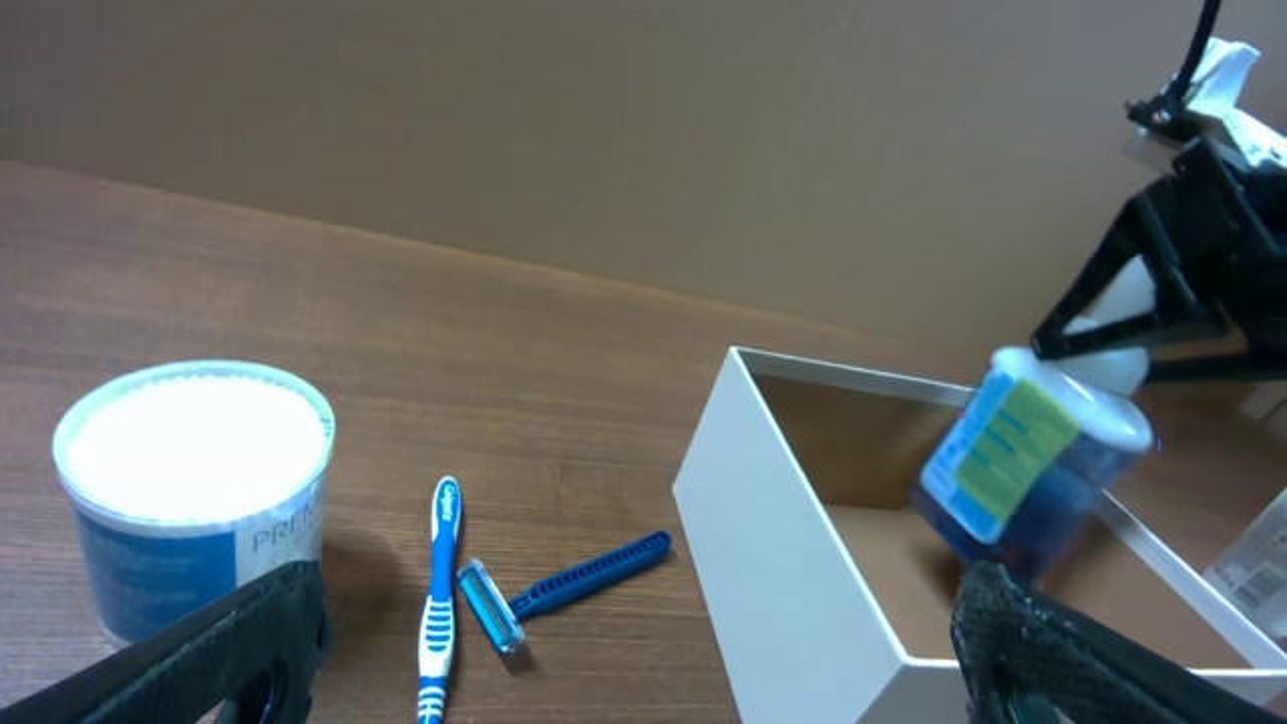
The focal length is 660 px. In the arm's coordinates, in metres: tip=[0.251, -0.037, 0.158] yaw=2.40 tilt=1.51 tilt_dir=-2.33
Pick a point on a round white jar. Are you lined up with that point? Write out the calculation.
Round white jar: at (192, 493)
Spot straight below the gripper: below the picture
Offset right in the picture ≈ -0.117 m
Offset up in the picture ≈ 0.088 m
Picture right, in the arm's axes = (cos(yaw), sin(yaw)) = (cos(2.40), sin(2.40)) = (-0.737, 0.675)
Picture up, in the arm's axes = (-sin(yaw), cos(yaw)) = (-0.675, -0.737)
Move = offset right × picture right + offset up × picture up = -0.117 × (-0.737, 0.675) + 0.088 × (-0.675, -0.737) = (0.027, -0.144) m
Goal = tip + move = (0.251, -0.037) + (0.027, -0.144) = (0.278, -0.181) m
Distance to move = √(0.027² + (-0.144)²) = 0.147 m
Lined up (within 0.02 m)? 0.147 ≥ 0.02, so no
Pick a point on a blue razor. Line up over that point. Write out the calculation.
Blue razor: at (574, 584)
Spot straight below the gripper: below the picture
Offset right in the picture ≈ 0.014 m
Offset up in the picture ≈ 0.144 m
Picture right, in the arm's axes = (cos(yaw), sin(yaw)) = (cos(2.40), sin(2.40)) = (-0.737, 0.675)
Picture up, in the arm's axes = (-sin(yaw), cos(yaw)) = (-0.675, -0.737)
Move = offset right × picture right + offset up × picture up = 0.014 × (-0.737, 0.675) + 0.144 × (-0.675, -0.737) = (-0.108, -0.097) m
Goal = tip + move = (0.251, -0.037) + (-0.108, -0.097) = (0.143, -0.134) m
Distance to move = √((-0.108)² + (-0.097)²) = 0.145 m
Lined up before the move (within 0.02 m)? 0.145 ≥ 0.02, so no
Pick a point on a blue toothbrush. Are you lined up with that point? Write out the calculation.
Blue toothbrush: at (441, 592)
Spot straight below the gripper: below the picture
Offset right in the picture ≈ -0.041 m
Offset up in the picture ≈ 0.125 m
Picture right, in the arm's axes = (cos(yaw), sin(yaw)) = (cos(2.40), sin(2.40)) = (-0.737, 0.675)
Picture up, in the arm's axes = (-sin(yaw), cos(yaw)) = (-0.675, -0.737)
Move = offset right × picture right + offset up × picture up = -0.041 × (-0.737, 0.675) + 0.125 × (-0.675, -0.737) = (-0.054, -0.120) m
Goal = tip + move = (0.251, -0.037) + (-0.054, -0.120) = (0.197, -0.157) m
Distance to move = √((-0.054)² + (-0.120)²) = 0.132 m
Lined up (within 0.02 m)? 0.132 ≥ 0.02, so no
